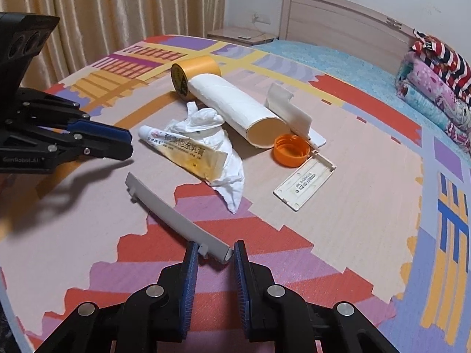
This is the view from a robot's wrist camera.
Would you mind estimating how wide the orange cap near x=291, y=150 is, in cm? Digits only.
3.1
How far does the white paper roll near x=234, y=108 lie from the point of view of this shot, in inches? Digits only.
6.8
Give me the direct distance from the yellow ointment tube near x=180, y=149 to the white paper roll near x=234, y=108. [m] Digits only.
0.056
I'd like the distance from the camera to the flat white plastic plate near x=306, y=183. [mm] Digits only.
168
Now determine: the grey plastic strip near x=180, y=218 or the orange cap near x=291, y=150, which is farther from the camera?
orange cap
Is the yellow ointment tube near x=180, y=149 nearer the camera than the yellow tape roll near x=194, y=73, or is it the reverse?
yellow ointment tube
